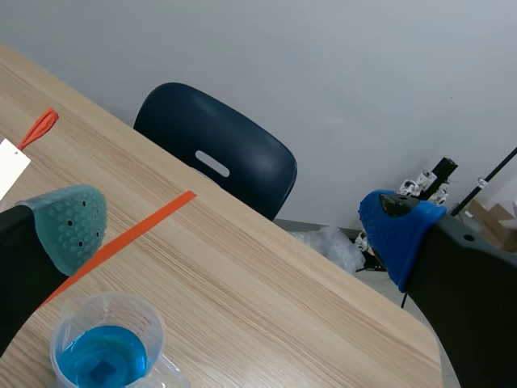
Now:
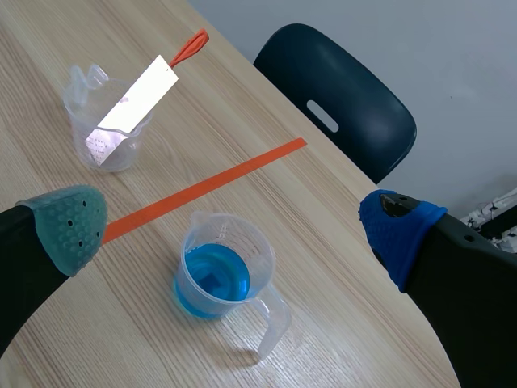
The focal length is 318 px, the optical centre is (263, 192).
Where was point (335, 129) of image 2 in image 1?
[227, 174]
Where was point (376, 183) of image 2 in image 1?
[272, 218]
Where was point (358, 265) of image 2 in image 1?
[264, 304]
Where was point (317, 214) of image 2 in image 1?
[215, 263]
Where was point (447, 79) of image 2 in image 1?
[321, 111]
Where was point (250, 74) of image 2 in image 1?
[128, 138]
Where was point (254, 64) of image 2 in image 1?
[134, 127]
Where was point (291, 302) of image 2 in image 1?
[199, 363]
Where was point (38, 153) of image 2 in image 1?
out of view
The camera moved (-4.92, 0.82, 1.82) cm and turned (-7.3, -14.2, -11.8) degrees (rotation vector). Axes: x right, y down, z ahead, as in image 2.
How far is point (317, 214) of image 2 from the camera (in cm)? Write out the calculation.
Same point in image 1: (215, 263)
Lens distortion: small
With the camera's turn undone = (215, 263) rotated by (7.3, 14.2, 11.8) degrees = (285, 218)
Parallax in x = 285 - 317 = -32 px
Pixels from centre = 285 - 263 = 22 px
Depth = (focal length × move right - pixels from centre × move ahead) / parallax = (318 × (-4.92) - 22 × 1.82) / (-32) = (-1564.56 - 40.04) / (-32) = -1604.6 / (-32) = 50.1 cm
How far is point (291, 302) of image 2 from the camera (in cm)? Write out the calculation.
Same point in image 1: (199, 363)
Lens distortion: small
With the camera's turn undone = (199, 363) rotated by (7.3, 14.2, 11.8) degrees = (253, 303)
Parallax in x = 253 - 291 = -38 px
Pixels from centre = 253 - 263 = -10 px
Depth = (focal length × move right - pixels from centre × move ahead) / parallax = (318 × (-4.92) - (-10) × 1.82) / (-38) = (-1564.56 - (-18.2)) / (-38) = -1546.36 / (-38) = 40.7 cm
